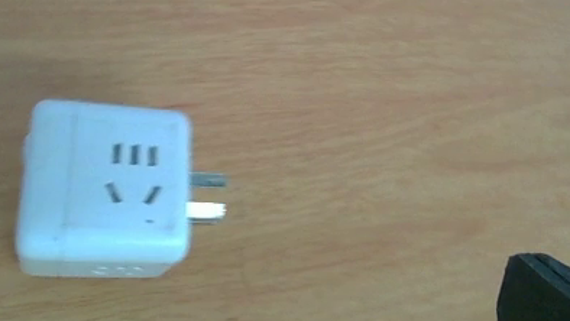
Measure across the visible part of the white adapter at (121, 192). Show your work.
Physical span ≈ 5.6 cm
Endpoints: (22, 185), (188, 198)
Apparent span = √((188 - 22)² + (198 - 185)²) = 167 px
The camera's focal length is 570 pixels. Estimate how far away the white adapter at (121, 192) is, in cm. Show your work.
Distance = focal length × physical span / apparent span = 570 × 5.6 / 167 = 19.1 cm
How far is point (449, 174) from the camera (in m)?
0.310
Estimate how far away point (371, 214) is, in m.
0.285
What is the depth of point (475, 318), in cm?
27.8
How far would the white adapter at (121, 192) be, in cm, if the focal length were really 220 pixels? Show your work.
Distance = focal length × physical span / apparent span = 220 × 5.6 / 167 = 7.4 cm
